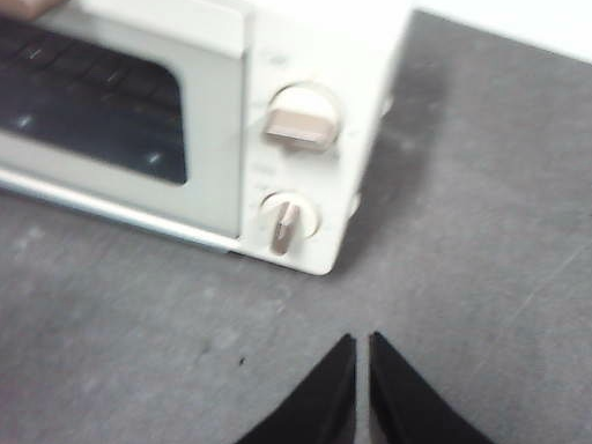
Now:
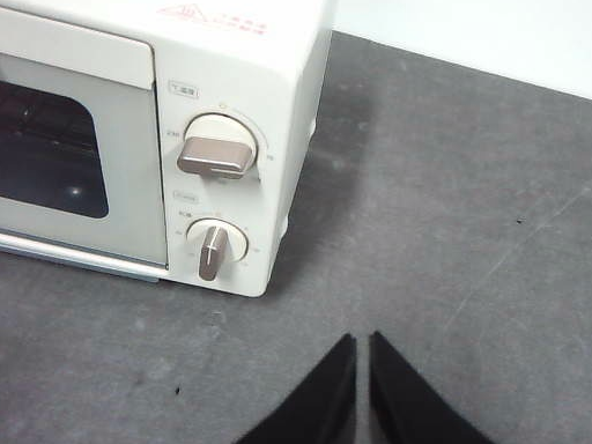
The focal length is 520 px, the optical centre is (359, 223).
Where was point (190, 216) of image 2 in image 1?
[265, 190]
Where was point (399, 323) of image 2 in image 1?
[463, 312]
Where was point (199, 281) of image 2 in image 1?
[267, 255]
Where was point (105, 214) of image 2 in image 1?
[184, 182]
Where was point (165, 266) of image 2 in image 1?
[237, 238]
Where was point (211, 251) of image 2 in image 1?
[283, 226]
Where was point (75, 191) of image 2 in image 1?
[155, 158]
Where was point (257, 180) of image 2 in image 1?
[335, 157]
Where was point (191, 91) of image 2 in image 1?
[280, 62]
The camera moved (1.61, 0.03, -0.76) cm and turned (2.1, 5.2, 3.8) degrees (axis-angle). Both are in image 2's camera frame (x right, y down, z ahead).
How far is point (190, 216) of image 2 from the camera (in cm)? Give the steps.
Same point in image 1: (265, 190)
Lens distortion: small
Without the rotation = (265, 190) rotated by (-2.1, -5.2, -3.8) degrees = (214, 217)
Parallax in x = 214 − 190 = 24 px
Pixels from centre = 214 − 359 = -145 px
Depth = (focal length × move right − pixels from centre × move ahead) ÷ parallax = (520 × 1.61 − (-145) × (-0.76)) ÷ 24 = (837.2 − 110.2) ÷ 24 = 727 ÷ 24 = 30.3 cm
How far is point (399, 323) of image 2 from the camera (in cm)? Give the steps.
Same point in image 1: (463, 312)
Lens distortion: small
Without the rotation = (463, 312) rotated by (-2.1, -5.2, -3.8) degrees = (421, 325)
Parallax in x = 421 − 399 = 22 px
Pixels from centre = 421 − 359 = 62 px
Depth = (focal length × move right − pixels from centre × move ahead) ÷ parallax = (520 × 1.61 − 62 × (-0.76)) ÷ 22 = (837.2 − (-47.12)) ÷ 22 = 884.32 ÷ 22 = 40.2 cm
